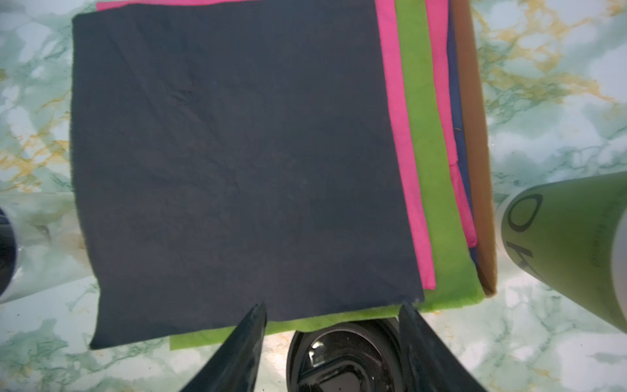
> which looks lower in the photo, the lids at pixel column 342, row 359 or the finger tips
In the photo, the lids at pixel column 342, row 359 appears lower than the finger tips.
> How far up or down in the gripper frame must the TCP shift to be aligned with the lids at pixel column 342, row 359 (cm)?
It's 7 cm down in the gripper's frame.
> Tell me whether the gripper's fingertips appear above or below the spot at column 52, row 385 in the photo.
The gripper's fingertips appear above the spot at column 52, row 385 in the photo.
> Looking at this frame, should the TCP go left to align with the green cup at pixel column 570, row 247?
no
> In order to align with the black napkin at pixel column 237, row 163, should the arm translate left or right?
Hmm, left.
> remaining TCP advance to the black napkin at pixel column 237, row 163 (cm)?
7 cm more.
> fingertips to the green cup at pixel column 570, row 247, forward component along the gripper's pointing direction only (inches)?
1 in more.
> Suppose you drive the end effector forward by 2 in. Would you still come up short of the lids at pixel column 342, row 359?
no
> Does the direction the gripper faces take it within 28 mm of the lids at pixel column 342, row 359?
no
